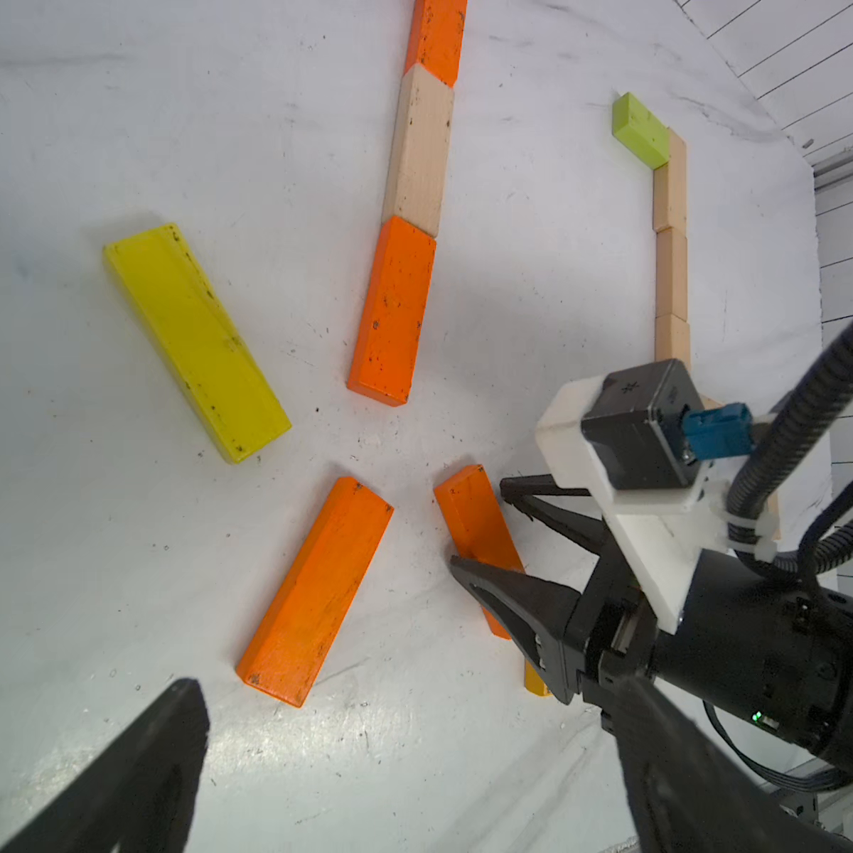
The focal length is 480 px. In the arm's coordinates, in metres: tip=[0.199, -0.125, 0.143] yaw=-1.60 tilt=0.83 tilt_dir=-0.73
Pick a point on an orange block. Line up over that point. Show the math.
Orange block: at (401, 271)
Where the gripper would land: (220, 594)
Gap right in the picture ≈ 0.078 m
Gap up in the picture ≈ 0.144 m
Picture right, in the arm's axes = (cos(yaw), sin(yaw)) = (cos(-1.60), sin(-1.60)) = (-0.029, -1.000)
Picture up, in the arm's axes = (-sin(yaw), cos(yaw)) = (1.000, -0.029)
Move = gap right * picture right + gap up * picture up = 0.078 * (-0.029, -1.000) + 0.144 * (1.000, -0.029) = (0.142, -0.082) m
New position = tip + move = (0.199, -0.125) + (0.142, -0.082) = (0.341, -0.207) m
Length of the move = sqrt(0.142^2 + (-0.082)^2) = 0.164 m
Lined up before moving (within 0.02 m)? 0.164 >= 0.02, so no
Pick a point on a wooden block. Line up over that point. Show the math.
Wooden block: at (202, 347)
Where the gripper would land: (220, 594)
Gap right in the picture ≈ -0.016 m
Gap up in the picture ≈ 0.092 m
Picture right, in the arm's axes = (cos(yaw), sin(yaw)) = (cos(-1.60), sin(-1.60)) = (-0.029, -1.000)
Picture up, in the arm's axes = (-sin(yaw), cos(yaw)) = (1.000, -0.029)
Move = gap right * picture right + gap up * picture up = -0.016 * (-0.029, -1.000) + 0.092 * (1.000, -0.029) = (0.092, 0.013) m
New position = tip + move = (0.199, -0.125) + (0.092, 0.013) = (0.291, -0.112) m
Length of the move = sqrt(0.092^2 + 0.013^2) = 0.093 m
Lined up before moving (within 0.02 m)? 0.093 >= 0.02, so no
